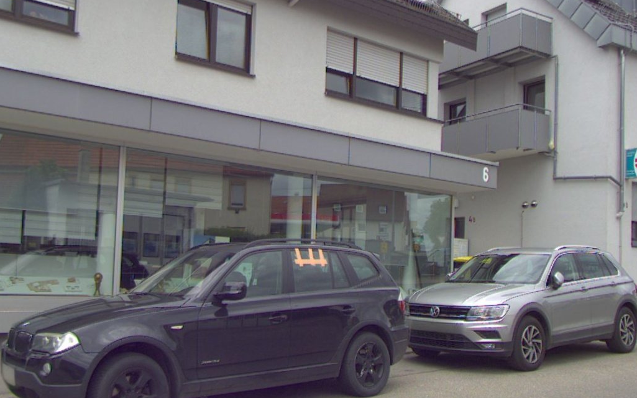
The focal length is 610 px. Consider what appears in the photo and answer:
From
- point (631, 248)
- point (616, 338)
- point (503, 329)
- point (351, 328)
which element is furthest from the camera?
point (631, 248)

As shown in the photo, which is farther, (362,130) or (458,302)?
(362,130)

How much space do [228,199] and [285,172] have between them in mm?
7779

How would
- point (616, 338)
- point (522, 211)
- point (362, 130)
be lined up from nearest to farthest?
point (616, 338) < point (362, 130) < point (522, 211)

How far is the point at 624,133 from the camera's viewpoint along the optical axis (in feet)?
62.6

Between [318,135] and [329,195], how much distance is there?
6.47 metres

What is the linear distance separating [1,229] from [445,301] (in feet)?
21.7

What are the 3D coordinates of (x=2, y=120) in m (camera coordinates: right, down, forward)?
(-4.58, -1.12, 8.42)

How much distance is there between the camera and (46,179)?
927 cm

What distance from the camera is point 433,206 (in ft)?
75.9

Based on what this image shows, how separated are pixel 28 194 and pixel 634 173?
16.9m

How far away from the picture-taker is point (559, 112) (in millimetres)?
19614

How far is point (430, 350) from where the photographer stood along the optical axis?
963 centimetres

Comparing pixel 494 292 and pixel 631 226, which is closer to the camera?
pixel 494 292

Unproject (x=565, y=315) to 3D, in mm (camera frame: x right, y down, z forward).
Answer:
(3453, 1598, 9221)

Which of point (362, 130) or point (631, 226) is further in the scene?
point (631, 226)

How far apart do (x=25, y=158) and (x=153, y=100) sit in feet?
7.27

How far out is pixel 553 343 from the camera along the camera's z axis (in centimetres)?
1065

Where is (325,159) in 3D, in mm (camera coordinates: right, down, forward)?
(100, -687, 11445)

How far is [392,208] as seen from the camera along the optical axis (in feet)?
46.5

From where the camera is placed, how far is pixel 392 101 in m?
14.6

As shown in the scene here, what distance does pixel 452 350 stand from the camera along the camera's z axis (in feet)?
31.4

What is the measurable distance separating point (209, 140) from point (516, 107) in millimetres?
12081
